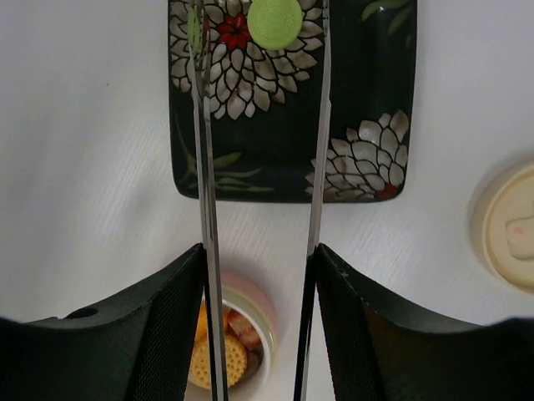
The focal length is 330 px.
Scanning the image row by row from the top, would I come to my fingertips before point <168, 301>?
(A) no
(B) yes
B

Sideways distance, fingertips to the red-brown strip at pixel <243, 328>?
left 1.6 cm

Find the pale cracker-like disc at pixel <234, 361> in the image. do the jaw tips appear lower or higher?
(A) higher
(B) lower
A

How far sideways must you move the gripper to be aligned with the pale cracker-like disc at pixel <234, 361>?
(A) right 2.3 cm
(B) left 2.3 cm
B

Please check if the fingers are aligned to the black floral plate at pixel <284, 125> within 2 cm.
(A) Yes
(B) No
B

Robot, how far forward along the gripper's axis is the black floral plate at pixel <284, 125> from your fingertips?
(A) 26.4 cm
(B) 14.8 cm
B

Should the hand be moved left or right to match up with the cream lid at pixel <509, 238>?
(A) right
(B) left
A

